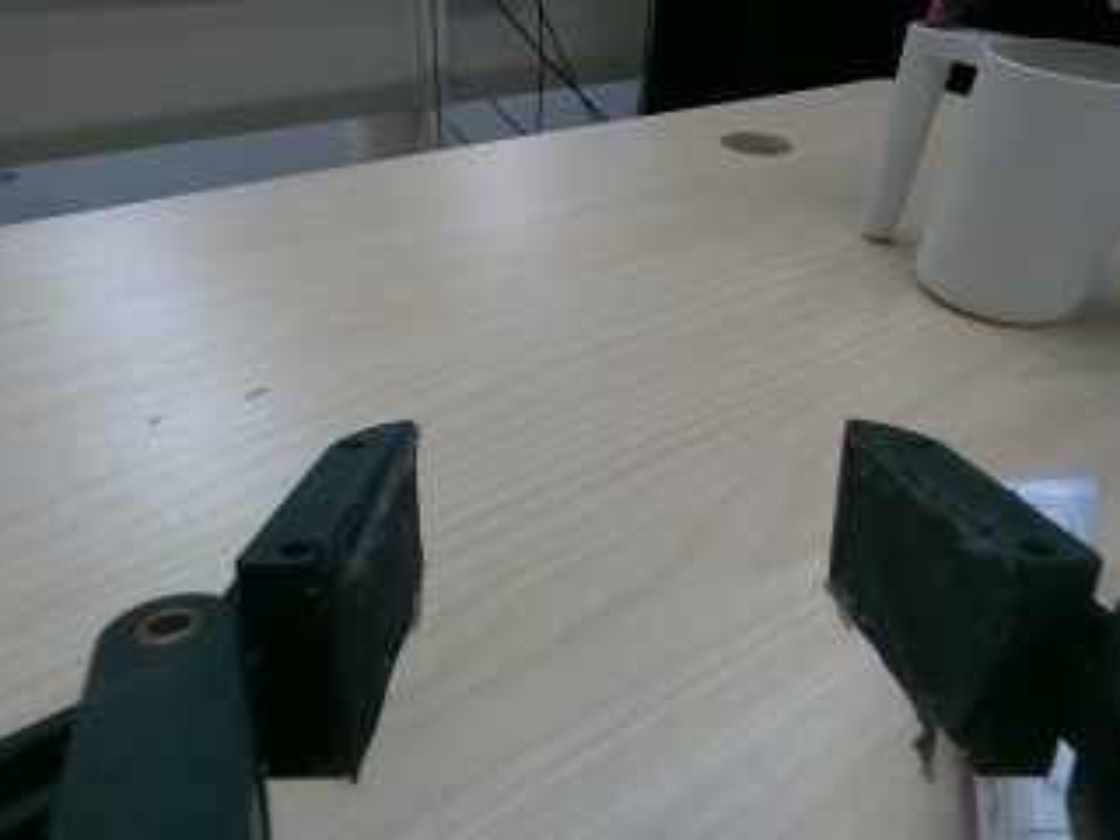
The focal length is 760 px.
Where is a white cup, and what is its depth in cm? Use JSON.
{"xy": [1079, 106], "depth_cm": 26.2}
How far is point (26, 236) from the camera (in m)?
0.348
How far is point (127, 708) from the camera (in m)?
0.057
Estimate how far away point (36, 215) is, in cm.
180.4
